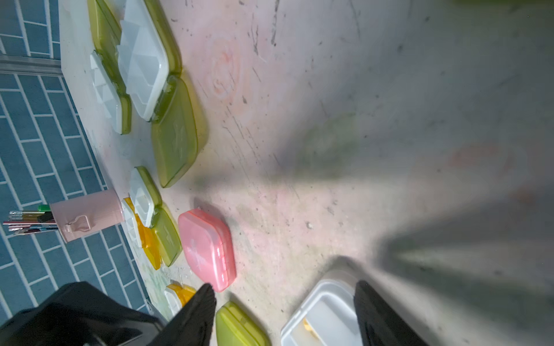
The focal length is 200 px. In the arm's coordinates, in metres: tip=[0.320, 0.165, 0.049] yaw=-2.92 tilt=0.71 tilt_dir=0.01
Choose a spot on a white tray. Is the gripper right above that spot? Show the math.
White tray: pixel (323, 312)
Spot straight below the gripper: (320, 247)
Error right in the picture ≈ 0.010 m
Error up in the picture ≈ -0.033 m
Picture right, in the arm's axes = (cos(yaw), sin(yaw)) = (cos(-2.92), sin(-2.92)) = (-0.976, -0.220)
Picture up, in the arm's axes = (-sin(yaw), cos(yaw)) = (0.220, -0.976)
Move = error right × picture right + error up × picture up = 0.010 × (-0.976, -0.220) + (-0.033) × (0.220, -0.976) = (-0.017, 0.030) m
New position = tip + move = (0.320, 0.165) + (-0.017, 0.030) = (0.303, 0.195) m
Length of the move = √((-0.017)² + 0.030²) = 0.034 m
Lined up (within 0.02 m)? 0.034 ≥ 0.02, so no
